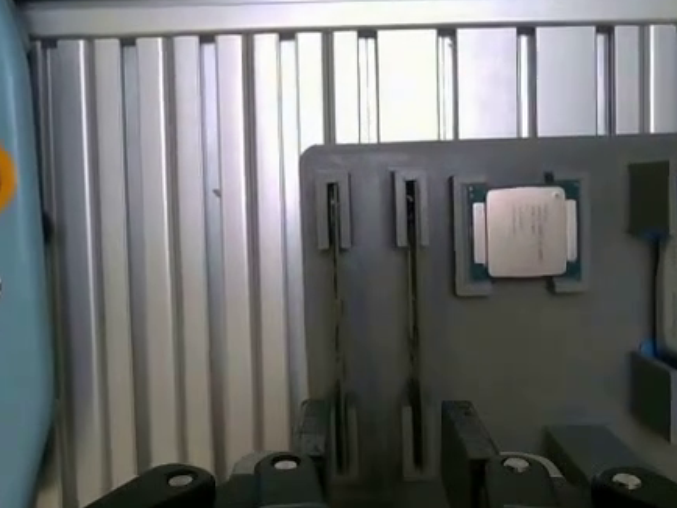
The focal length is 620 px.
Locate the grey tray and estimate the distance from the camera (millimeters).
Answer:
(529, 382), 307 millimeters

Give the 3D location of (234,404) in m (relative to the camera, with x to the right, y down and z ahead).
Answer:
(-0.053, 0.077, 0.318)

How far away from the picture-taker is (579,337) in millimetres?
305

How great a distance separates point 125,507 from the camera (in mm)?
92

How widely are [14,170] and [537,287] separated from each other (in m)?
0.249

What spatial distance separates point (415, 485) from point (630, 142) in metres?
0.201

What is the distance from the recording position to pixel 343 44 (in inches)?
11.93

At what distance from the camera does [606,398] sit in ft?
1.009

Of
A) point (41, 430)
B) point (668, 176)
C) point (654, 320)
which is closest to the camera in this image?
point (668, 176)

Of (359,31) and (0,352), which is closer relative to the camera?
(0,352)

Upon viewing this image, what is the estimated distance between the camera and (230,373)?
317 millimetres

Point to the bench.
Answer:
(153,242)

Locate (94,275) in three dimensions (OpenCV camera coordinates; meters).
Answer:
(-0.125, 0.011, 0.313)

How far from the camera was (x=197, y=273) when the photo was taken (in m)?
0.313

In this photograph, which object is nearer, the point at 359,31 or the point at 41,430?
the point at 41,430

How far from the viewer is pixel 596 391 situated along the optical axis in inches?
12.10

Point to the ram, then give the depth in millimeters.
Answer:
[414, 320], 302 millimeters

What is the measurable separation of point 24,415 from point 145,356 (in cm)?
6.1

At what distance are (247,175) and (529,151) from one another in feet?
0.461

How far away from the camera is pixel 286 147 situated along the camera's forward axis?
0.308 meters
